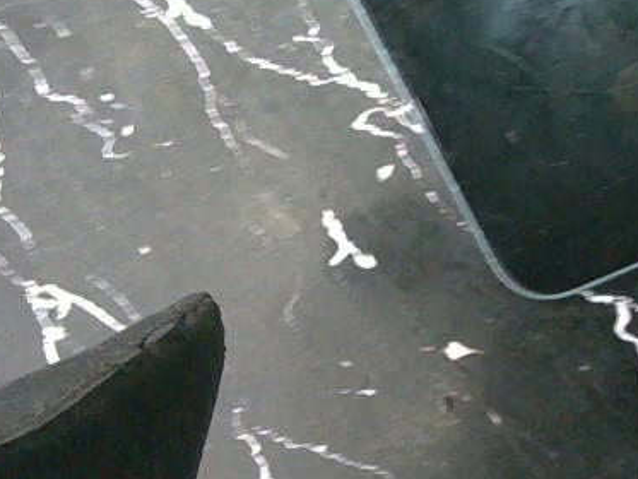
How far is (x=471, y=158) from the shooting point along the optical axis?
0.151 metres

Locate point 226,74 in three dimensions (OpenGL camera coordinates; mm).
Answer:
(-20, 37, -171)

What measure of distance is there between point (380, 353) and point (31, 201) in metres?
0.100

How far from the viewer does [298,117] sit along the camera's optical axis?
166 mm

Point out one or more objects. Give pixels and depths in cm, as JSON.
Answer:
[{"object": "dark phone", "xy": [587, 33], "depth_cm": 13.5}]

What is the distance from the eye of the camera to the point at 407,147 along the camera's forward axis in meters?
0.157

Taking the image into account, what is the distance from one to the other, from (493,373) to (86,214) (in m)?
0.109

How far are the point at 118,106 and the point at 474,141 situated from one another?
87mm

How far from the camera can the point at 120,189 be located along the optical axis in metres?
0.191

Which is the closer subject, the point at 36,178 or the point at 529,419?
the point at 529,419

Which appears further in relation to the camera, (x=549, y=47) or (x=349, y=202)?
(x=349, y=202)

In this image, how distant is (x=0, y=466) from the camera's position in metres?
0.082

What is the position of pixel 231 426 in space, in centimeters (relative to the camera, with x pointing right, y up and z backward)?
(-2.1, -4.8, -19.5)

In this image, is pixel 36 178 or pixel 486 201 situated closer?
pixel 486 201

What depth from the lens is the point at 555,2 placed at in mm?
136

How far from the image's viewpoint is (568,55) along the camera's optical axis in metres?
0.138

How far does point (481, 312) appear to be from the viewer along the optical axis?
0.520 feet

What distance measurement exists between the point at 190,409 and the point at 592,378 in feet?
0.268
